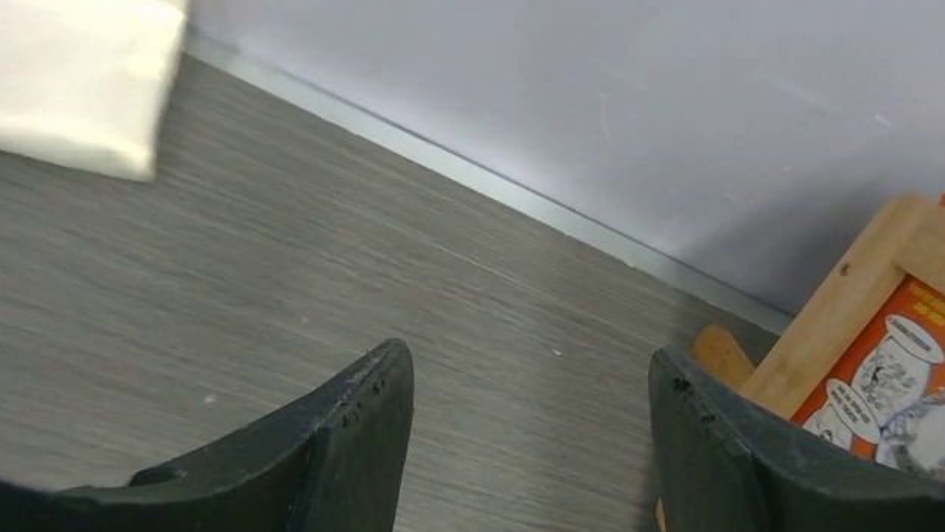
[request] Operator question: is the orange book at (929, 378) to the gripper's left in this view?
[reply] no
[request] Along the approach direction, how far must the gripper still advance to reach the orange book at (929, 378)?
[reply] 47mm
